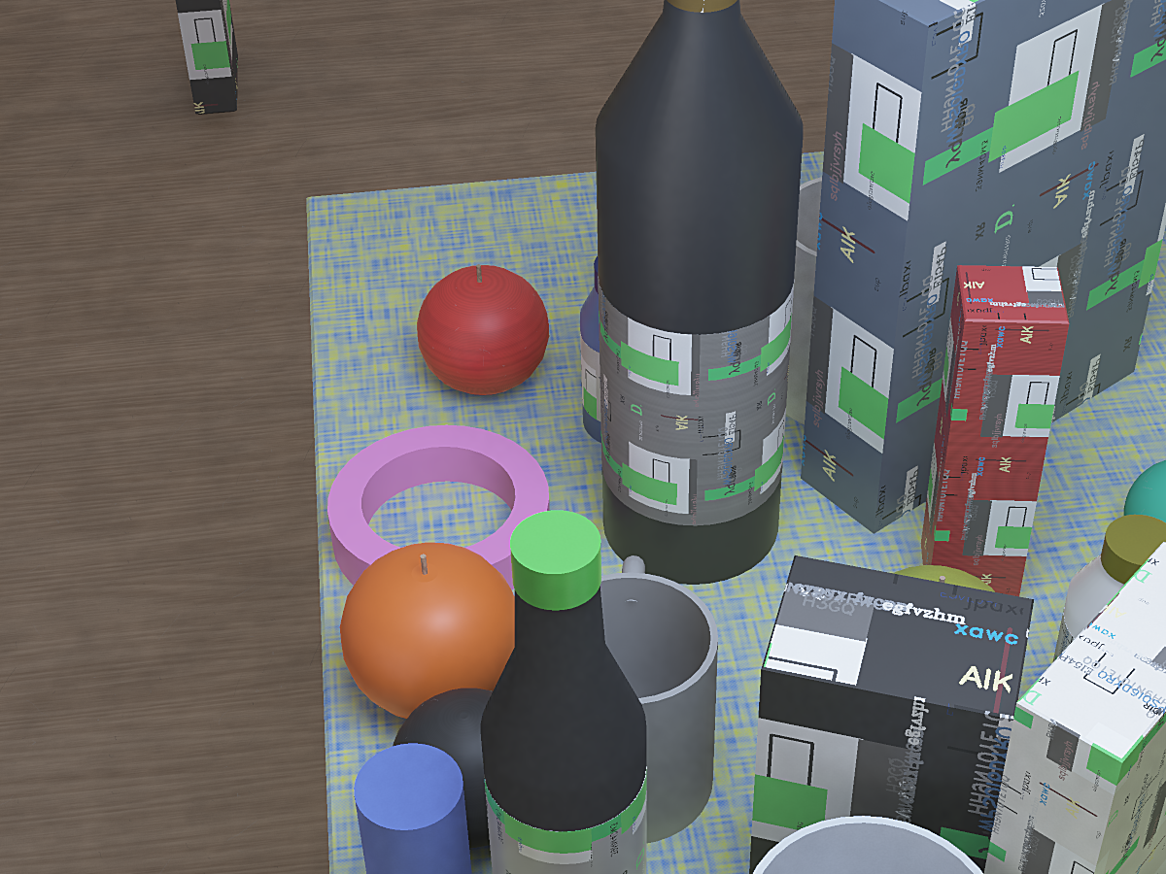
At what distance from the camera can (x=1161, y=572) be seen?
0.68 m

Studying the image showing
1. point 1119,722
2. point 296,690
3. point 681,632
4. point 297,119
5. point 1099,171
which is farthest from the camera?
point 297,119

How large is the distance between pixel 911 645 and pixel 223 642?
1169 millimetres

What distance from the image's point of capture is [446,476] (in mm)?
1005

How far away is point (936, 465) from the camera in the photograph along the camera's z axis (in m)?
0.91

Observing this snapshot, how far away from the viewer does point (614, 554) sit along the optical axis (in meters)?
0.96

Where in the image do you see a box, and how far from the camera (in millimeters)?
[994,420], 859 millimeters

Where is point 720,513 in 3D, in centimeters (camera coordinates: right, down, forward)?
(6.5, 3.6, 91.9)

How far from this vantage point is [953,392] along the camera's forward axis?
85.4cm

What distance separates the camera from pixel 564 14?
261.3cm

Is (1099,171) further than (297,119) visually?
No

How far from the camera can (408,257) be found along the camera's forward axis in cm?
115.4

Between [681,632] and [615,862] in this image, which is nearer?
[615,862]

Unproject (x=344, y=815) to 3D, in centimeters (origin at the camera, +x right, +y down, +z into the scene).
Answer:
(-10.4, 16.4, 84.9)

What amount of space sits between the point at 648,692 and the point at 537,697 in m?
0.21

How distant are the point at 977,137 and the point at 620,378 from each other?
18.9cm

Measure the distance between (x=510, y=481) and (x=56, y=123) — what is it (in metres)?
1.64

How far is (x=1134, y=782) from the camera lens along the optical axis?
0.64 m
